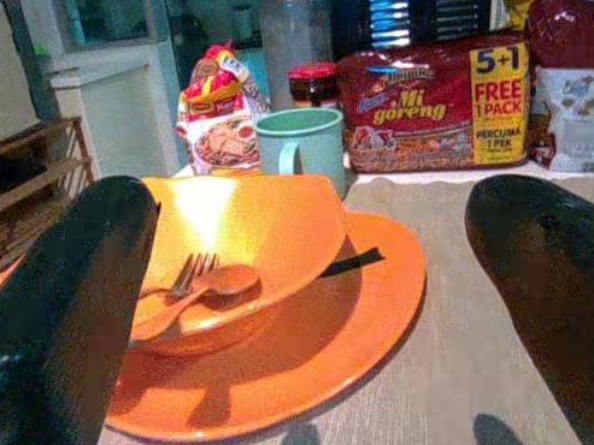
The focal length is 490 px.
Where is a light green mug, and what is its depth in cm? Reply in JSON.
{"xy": [299, 138], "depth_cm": 40.0}
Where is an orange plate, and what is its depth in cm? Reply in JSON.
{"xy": [331, 331], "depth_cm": 26.2}
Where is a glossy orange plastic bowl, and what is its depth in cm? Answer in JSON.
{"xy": [281, 225], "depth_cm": 32.4}
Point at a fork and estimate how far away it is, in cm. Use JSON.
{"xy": [200, 263], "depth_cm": 33.1}
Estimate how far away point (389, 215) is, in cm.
39.7
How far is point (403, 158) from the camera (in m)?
0.48
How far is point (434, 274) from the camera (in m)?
0.31
